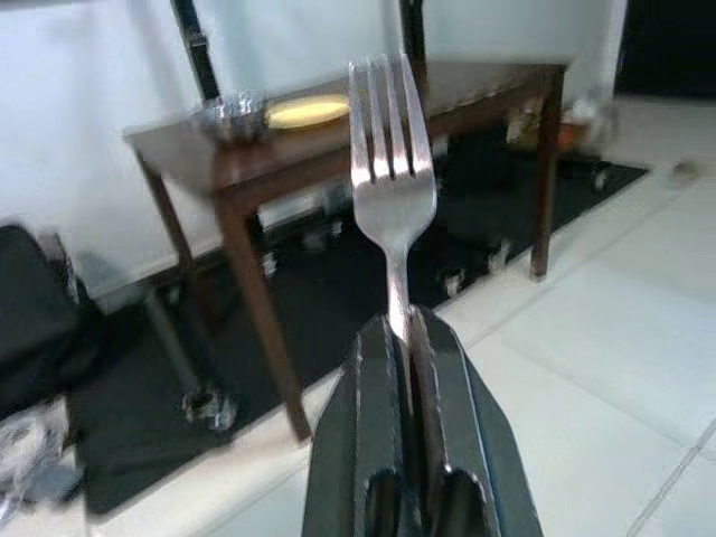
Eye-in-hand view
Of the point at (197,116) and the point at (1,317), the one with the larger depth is the point at (1,317).
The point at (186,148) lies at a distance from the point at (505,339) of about 87.5 cm.
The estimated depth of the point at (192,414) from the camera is 103.0 cm.
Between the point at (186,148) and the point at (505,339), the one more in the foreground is the point at (186,148).
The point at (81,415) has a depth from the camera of 110.5 cm.
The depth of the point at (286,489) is 88.9 cm.
